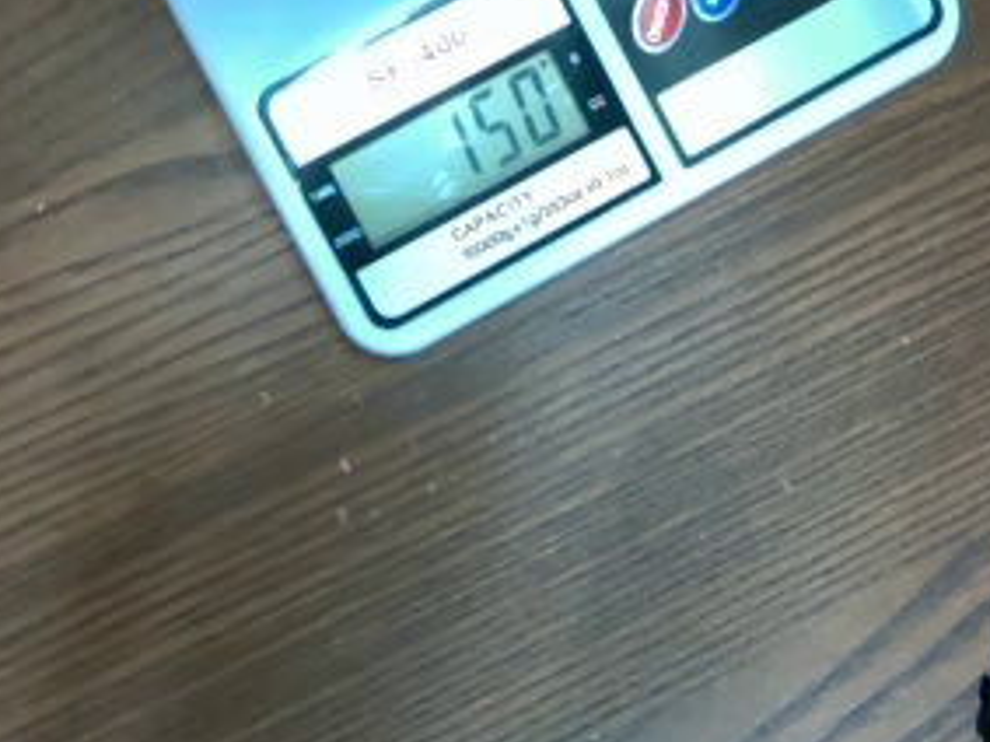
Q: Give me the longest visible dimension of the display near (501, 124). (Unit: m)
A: 0.051
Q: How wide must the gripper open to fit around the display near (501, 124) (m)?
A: 0.020
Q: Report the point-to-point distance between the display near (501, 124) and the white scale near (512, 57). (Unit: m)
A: 0.014
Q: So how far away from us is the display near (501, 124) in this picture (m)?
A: 0.237
